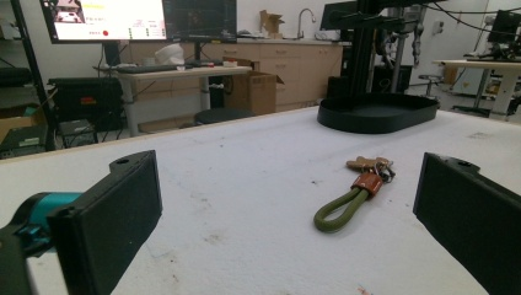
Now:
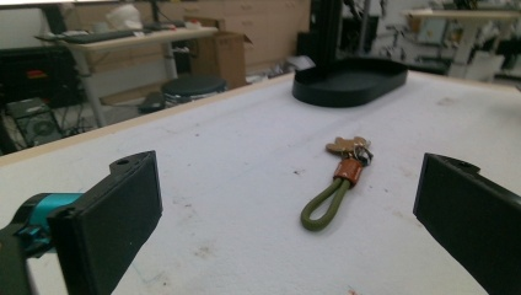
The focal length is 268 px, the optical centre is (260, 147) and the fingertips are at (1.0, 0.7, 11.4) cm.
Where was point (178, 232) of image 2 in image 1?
[191, 220]
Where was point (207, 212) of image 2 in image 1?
[221, 206]
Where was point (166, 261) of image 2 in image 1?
[176, 242]
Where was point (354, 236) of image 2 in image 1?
[369, 241]
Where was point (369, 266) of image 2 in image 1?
[382, 269]
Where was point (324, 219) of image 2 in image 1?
[338, 221]
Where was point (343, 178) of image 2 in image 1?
[361, 188]
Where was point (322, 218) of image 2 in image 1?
[336, 219]
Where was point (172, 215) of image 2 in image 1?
[188, 206]
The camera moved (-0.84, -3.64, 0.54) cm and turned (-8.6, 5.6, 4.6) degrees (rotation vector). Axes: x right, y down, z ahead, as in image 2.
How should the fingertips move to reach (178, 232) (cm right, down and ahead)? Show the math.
Same point in image 1: (191, 220)
Lens distortion: small
Corrected for the turn = (191, 220) rotated by (8.6, -5.6, -4.6) degrees = (169, 186)
Parallax in y = 186 − 232 = -46 px
Pixels from centre = 186 − 147 = 39 px
Depth = (focal length × move down − pixels from centre × move ahead) / parallax = (268 × (-3.64) − 39 × 0.54) / (-46) = (-975.52 − 21.06) / (-46) = -996.58 / (-46) = 21.7 cm
Right of the camera = (x − centre x) × depth / focal length = (178 − 260) × 21.7 / 268 = -6.6 cm
Down from the camera = (y − centre y) × depth / focal length = (232 − 147) × 21.7 / 268 = 6.9 cm
Offset = (right, down, depth) − fingertips = (-6.6, 6.9, 21.7) − (1.0, 0.7, 11.4) = (-7.6, 6.2, 10.3) cm
Between the fingers? no
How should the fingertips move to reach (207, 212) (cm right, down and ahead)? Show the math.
Same point in image 1: (221, 206)
Lens distortion: small
Corrected for the turn = (221, 206) rotated by (8.6, -5.6, -4.6) degrees = (198, 170)
Parallax in y = 170 − 212 = -42 px
Pixels from centre = 170 − 147 = 23 px
Depth = (focal length × move down − pixels from centre × move ahead) / parallax = (268 × (-3.64) − 23 × 0.54) / (-42) = (-975.52 − 12.42) / (-42) = -987.94 / (-42) = 23.5 cm
Right of the camera = (x − centre x) × depth / focal length = (207 − 260) × 23.5 / 268 = -4.6 cm
Down from the camera = (y − centre y) × depth / focal length = (212 − 147) × 23.5 / 268 = 5.7 cm
Offset = (right, down, depth) − fingertips = (-4.6, 5.7, 23.5) − (1.0, 0.7, 11.4) = (-5.6, 5.0, 12.1) cm
Between the fingers? no
